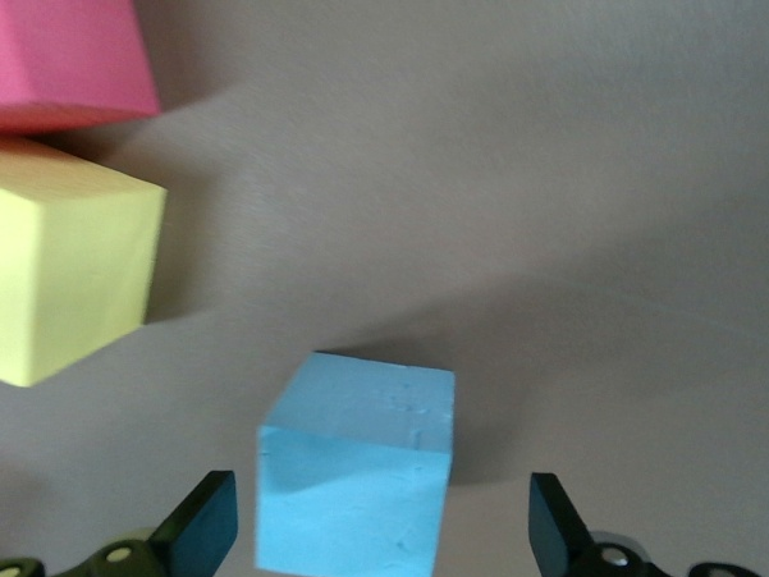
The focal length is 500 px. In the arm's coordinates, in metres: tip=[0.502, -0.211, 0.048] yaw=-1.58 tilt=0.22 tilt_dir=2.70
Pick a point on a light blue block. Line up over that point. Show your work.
Light blue block: at (358, 480)
Where the gripper would land: (382, 499)
Gap right in the image ~ -0.005 m
Gap up in the image ~ 0.013 m
Image right, in the arm's axes = (cos(yaw), sin(yaw)) = (cos(-1.58), sin(-1.58)) = (-0.009, -1.000)
Image up, in the arm's axes = (-sin(yaw), cos(yaw)) = (1.000, -0.009)
Move = gap right * image right + gap up * image up = -0.005 * (-0.009, -1.000) + 0.013 * (1.000, -0.009) = (0.013, 0.005) m
New position = tip + move = (0.502, -0.211) + (0.013, 0.005) = (0.515, -0.206) m
Length of the move = sqrt(0.013**2 + 0.005**2) = 0.014 m
Lined up before moving (within 0.02 m)? 0.014 < 0.02, so yes
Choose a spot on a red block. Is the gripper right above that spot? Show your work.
Red block: at (69, 59)
Where the gripper would land: (382, 499)
Gap right in the image ~ -0.085 m
Gap up in the image ~ 0.138 m
Image right, in the arm's axes = (cos(yaw), sin(yaw)) = (cos(-1.58), sin(-1.58)) = (-0.009, -1.000)
Image up, in the arm's axes = (-sin(yaw), cos(yaw)) = (1.000, -0.009)
Move = gap right * image right + gap up * image up = -0.085 * (-0.009, -1.000) + 0.138 * (1.000, -0.009) = (0.139, 0.084) m
New position = tip + move = (0.502, -0.211) + (0.139, 0.084) = (0.641, -0.127) m
Length of the move = sqrt(0.139**2 + 0.084**2) = 0.162 m
Lined up (within 0.02 m)? 0.162 >= 0.02, so no
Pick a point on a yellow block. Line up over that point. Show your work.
Yellow block: at (69, 275)
Where the gripper would land: (382, 499)
Gap right in the image ~ -0.098 m
Gap up in the image ~ 0.076 m
Image right, in the arm's axes = (cos(yaw), sin(yaw)) = (cos(-1.58), sin(-1.58)) = (-0.009, -1.000)
Image up, in the arm's axes = (-sin(yaw), cos(yaw)) = (1.000, -0.009)
Move = gap right * image right + gap up * image up = -0.098 * (-0.009, -1.000) + 0.076 * (1.000, -0.009) = (0.077, 0.097) m
New position = tip + move = (0.502, -0.211) + (0.077, 0.097) = (0.579, -0.114) m
Length of the move = sqrt(0.077**2 + 0.097**2) = 0.124 m
Lined up before moving (within 0.02 m)? 0.124 >= 0.02, so no
